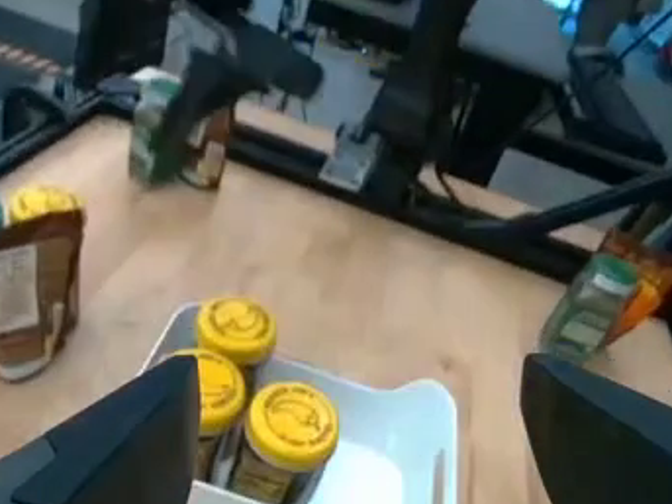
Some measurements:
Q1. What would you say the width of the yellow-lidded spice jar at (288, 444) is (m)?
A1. Around 0.046m.

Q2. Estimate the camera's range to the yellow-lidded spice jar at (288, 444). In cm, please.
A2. Around 31.7cm.

